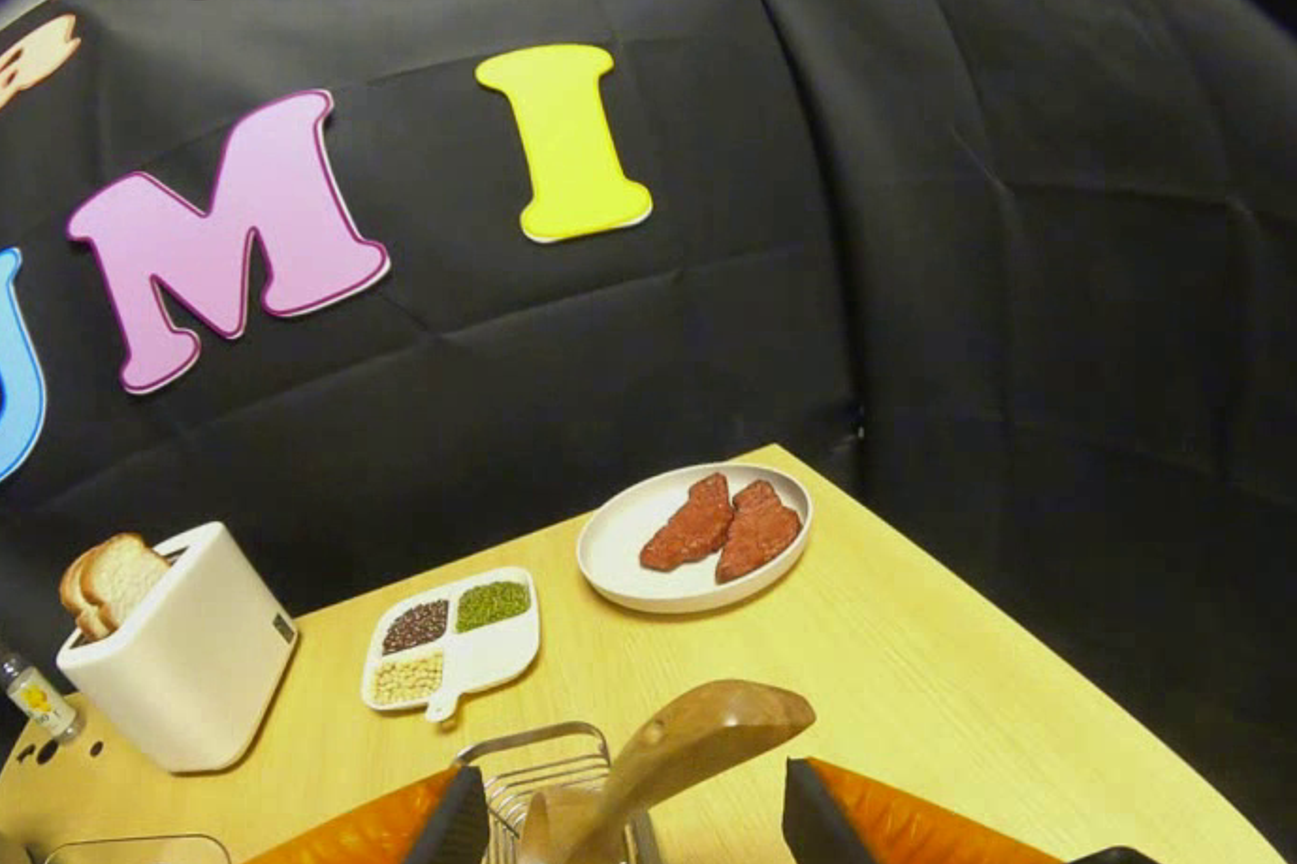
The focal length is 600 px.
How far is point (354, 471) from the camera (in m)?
0.66
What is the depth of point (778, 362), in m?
0.82
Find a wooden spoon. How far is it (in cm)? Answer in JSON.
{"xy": [727, 720], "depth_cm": 11.9}
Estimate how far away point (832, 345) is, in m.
0.84
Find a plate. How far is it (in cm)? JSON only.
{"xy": [669, 593], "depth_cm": 46.4}
